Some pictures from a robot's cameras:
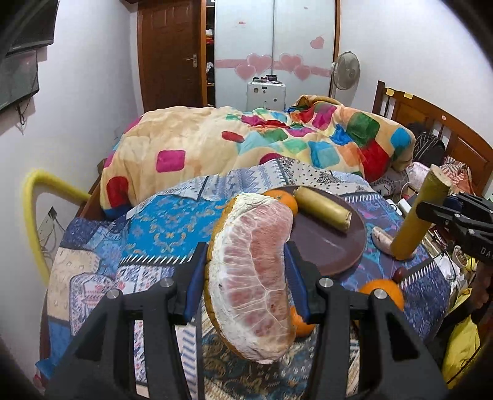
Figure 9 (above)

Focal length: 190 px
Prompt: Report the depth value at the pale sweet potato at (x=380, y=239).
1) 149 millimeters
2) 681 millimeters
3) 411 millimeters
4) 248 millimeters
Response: 4)

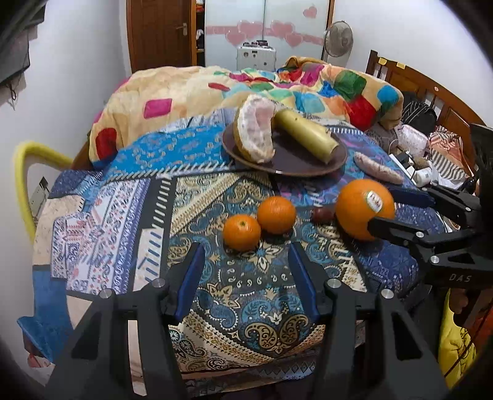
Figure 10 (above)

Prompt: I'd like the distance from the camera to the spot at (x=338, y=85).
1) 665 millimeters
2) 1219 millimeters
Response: 1)

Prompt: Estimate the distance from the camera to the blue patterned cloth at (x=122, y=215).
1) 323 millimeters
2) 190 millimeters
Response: 2)

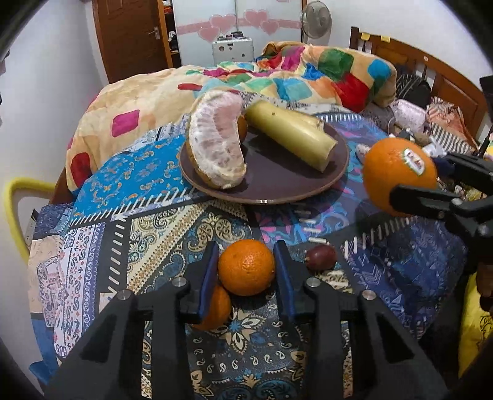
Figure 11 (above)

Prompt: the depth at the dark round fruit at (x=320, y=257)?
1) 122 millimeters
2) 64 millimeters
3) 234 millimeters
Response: 1)

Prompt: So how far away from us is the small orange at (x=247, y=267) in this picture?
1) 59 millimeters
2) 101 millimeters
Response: 2)

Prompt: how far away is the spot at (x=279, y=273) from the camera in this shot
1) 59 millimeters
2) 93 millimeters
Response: 2)

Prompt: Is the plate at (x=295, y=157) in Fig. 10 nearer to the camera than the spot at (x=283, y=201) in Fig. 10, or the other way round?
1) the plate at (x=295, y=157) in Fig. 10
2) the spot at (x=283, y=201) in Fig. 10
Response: 2)

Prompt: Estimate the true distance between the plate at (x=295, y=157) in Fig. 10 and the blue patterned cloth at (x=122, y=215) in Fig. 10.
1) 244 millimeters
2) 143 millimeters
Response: 1)

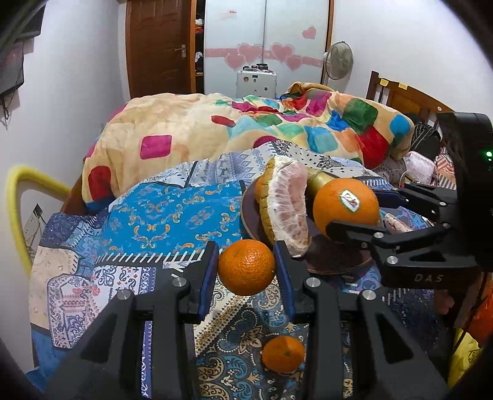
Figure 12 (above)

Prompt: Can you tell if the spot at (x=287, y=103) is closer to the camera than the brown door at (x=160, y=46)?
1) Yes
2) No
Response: 1)

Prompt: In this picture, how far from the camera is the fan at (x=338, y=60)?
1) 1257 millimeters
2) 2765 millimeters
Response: 1)

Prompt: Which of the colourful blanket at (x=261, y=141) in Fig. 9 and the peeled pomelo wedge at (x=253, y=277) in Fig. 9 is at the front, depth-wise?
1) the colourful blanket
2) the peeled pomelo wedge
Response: 2)

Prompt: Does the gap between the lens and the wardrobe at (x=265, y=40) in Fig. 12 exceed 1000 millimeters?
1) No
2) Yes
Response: 2)

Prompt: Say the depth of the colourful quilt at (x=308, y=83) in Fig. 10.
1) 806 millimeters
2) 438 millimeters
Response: 1)

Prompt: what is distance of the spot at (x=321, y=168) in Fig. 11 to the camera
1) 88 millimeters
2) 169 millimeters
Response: 2)

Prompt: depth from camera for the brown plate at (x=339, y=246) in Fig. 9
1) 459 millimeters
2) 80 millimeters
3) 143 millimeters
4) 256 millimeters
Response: 4)

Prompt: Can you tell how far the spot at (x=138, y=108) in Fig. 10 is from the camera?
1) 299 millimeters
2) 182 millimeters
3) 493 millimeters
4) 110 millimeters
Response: 3)

